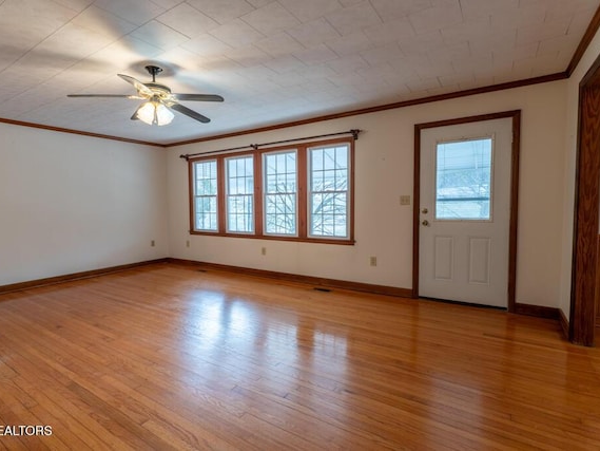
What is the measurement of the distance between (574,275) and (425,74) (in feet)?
7.16

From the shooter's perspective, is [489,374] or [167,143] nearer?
[489,374]

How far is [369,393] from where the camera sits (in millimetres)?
2039

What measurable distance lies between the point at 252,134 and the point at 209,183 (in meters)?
1.35

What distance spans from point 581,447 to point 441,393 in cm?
65

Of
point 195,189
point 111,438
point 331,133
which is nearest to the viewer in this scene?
point 111,438

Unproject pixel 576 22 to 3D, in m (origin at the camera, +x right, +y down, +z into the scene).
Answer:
(1.90, -1.39, 2.30)

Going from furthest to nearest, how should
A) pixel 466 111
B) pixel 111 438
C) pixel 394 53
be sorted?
1. pixel 466 111
2. pixel 394 53
3. pixel 111 438

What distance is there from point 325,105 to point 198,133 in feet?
8.19

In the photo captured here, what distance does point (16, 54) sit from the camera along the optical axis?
8.35 ft

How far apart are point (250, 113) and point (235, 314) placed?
260cm

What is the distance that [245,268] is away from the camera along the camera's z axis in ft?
18.3

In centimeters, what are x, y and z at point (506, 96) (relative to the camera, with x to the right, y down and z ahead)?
(217, -135, 349)

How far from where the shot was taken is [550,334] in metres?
2.97

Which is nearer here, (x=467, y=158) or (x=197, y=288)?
(x=467, y=158)

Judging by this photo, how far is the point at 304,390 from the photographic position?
2.07 m

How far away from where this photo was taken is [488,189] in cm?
364

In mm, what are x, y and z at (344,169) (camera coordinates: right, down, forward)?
(614, -778, 4568)

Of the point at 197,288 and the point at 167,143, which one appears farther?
the point at 167,143

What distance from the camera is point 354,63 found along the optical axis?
9.49 ft

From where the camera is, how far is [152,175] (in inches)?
249

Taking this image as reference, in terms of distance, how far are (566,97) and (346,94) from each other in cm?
213

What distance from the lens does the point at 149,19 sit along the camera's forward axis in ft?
6.93
